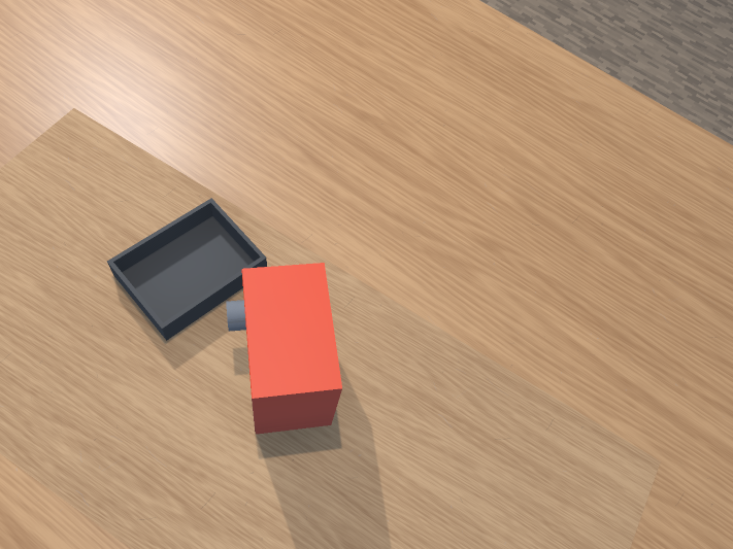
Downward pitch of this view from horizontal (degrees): 61
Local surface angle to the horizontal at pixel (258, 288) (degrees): 0
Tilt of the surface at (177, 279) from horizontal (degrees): 0
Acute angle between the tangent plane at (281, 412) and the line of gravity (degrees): 0
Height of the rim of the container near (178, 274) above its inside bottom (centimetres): 2.3
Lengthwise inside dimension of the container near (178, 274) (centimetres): 10.4
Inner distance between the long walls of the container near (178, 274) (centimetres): 7.6
